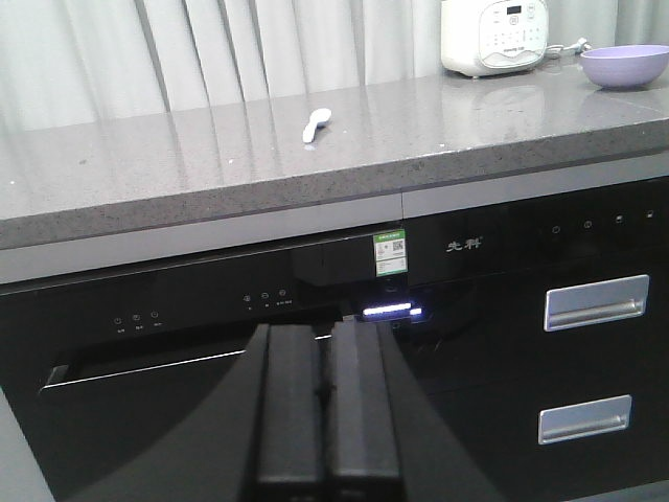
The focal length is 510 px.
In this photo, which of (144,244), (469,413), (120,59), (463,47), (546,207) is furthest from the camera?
(120,59)

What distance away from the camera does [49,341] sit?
2.297 ft

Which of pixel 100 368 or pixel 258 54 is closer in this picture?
pixel 100 368

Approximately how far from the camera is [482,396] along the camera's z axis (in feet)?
2.792

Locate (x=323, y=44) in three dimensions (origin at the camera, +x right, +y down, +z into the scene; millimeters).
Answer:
(2, -437, 1216)

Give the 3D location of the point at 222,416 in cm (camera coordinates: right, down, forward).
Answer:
(-1.6, 2.9, 8.1)

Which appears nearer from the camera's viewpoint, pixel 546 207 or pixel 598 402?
pixel 546 207

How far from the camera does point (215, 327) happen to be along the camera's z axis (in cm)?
72.7

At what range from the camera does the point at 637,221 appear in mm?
757

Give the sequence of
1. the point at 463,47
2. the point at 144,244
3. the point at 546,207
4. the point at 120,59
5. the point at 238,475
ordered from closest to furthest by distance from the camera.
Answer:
the point at 238,475, the point at 144,244, the point at 546,207, the point at 463,47, the point at 120,59

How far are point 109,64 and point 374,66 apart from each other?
24.18 inches

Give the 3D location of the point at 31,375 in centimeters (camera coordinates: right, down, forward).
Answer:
(-40.0, 20.0, 71.5)

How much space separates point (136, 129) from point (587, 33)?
1.079 metres

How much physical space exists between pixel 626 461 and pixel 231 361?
2.481ft

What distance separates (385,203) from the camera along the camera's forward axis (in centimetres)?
69.8

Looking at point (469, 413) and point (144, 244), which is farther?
point (469, 413)

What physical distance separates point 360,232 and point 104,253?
0.339 m

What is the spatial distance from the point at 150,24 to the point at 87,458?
896mm

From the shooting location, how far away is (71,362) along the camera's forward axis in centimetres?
71.6

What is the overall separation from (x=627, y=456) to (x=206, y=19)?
121.6 centimetres

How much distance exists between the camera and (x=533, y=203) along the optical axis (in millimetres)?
728

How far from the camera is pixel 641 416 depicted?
90.6 centimetres

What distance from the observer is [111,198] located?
0.664 m
